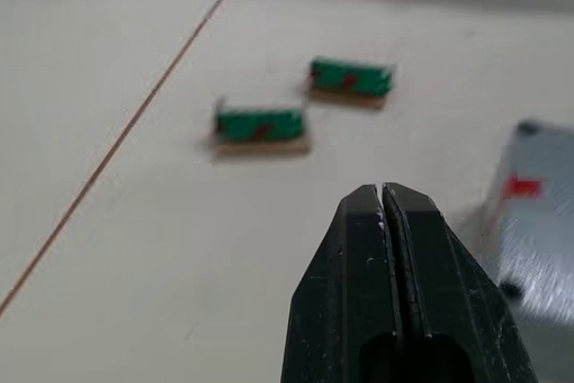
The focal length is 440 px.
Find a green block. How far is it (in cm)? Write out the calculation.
Location: (335, 76)
Edges: (311, 72), (391, 82)
Span in pixels = √((391 - 311)² + (82 - 72)²) = 81 px
Physical span ≈ 4.5 cm
Depth = focal length × physical span / span in pixels = 440 × 4.5 / 81 = 24.4 cm
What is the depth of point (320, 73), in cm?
24.8
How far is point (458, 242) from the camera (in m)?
0.072
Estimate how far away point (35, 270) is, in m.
0.191
